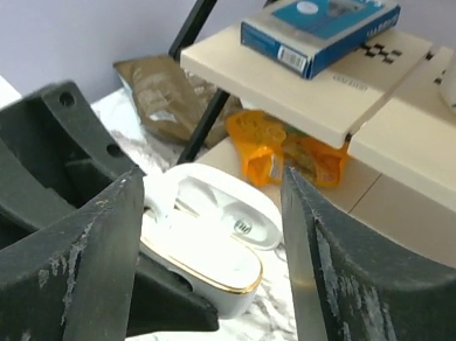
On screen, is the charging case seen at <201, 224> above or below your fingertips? Below.
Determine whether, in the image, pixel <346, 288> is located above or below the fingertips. Below.
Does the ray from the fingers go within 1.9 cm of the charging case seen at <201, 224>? Nope.
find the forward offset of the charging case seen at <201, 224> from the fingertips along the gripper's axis 0.5 cm.
